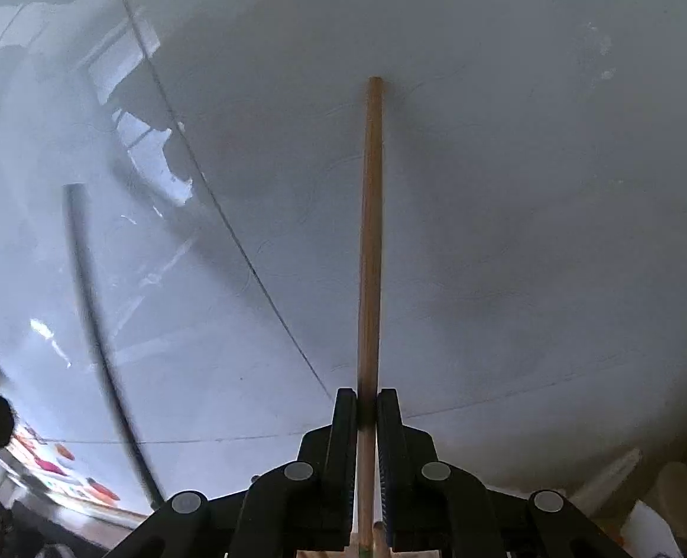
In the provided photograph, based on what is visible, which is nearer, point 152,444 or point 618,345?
point 618,345

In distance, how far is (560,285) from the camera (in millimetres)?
155

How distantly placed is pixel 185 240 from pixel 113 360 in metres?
0.138

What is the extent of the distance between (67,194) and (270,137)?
0.138m

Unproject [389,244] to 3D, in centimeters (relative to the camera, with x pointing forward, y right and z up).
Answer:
(15.9, 2.0, 1.5)

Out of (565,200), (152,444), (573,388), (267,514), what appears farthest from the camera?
(152,444)

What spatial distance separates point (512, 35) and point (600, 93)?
0.144 feet

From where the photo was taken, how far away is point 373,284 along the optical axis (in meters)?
0.130

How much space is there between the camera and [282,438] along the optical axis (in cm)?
24.4

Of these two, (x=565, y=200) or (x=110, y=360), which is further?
(x=110, y=360)

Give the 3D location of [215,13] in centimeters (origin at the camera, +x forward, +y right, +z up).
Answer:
(11.7, -5.5, 11.2)

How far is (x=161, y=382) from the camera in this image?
0.236 m

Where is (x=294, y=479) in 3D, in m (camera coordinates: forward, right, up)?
(0.073, -0.012, -0.044)

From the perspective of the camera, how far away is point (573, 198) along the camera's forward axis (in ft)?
0.438

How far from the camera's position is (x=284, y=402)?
223mm

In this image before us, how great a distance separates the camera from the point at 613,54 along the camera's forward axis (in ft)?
0.321

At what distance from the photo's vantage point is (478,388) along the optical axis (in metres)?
0.194

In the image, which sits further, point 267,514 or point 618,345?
point 618,345

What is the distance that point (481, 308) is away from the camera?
16.8 cm

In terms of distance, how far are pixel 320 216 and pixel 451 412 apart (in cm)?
14.1

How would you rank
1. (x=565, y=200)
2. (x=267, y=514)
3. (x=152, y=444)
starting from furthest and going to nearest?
1. (x=152, y=444)
2. (x=565, y=200)
3. (x=267, y=514)

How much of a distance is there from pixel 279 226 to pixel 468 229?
0.273 feet

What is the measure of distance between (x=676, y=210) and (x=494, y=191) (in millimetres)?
101
